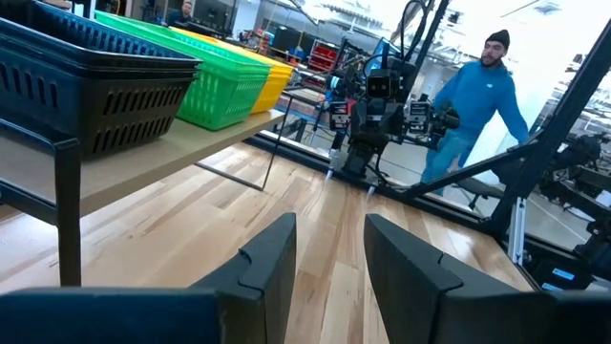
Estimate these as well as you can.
* **nearest pick (the surface at [436, 137], the surface at [58, 156]):** The surface at [58, 156].
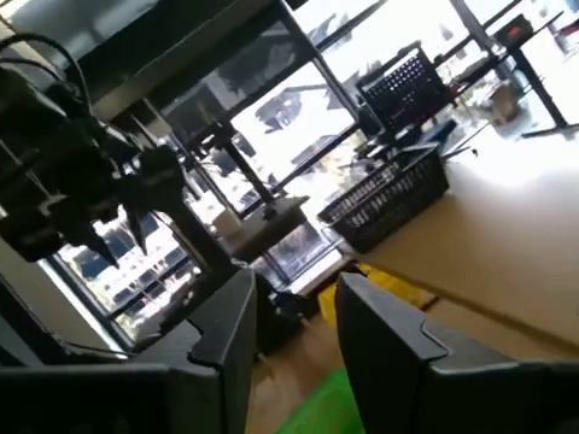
* **nearest pick (the surface at [512, 40], the surface at [191, 39]):** The surface at [512, 40].
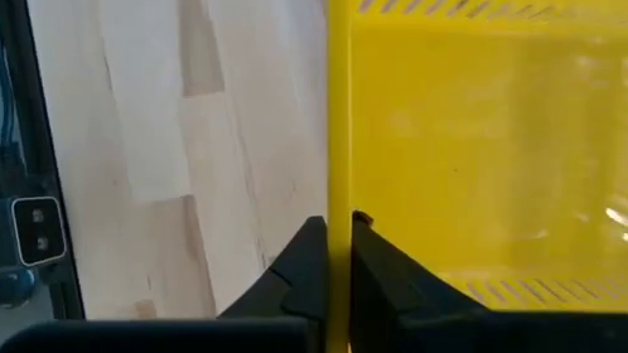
* **nearest pick (the surface at [198, 272], the surface at [356, 241]):** The surface at [356, 241].
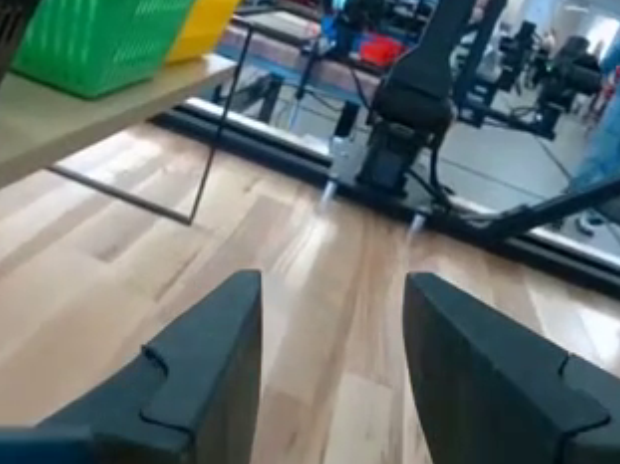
* **nearest pick (the surface at [525, 307], the surface at [62, 2]):** The surface at [62, 2].
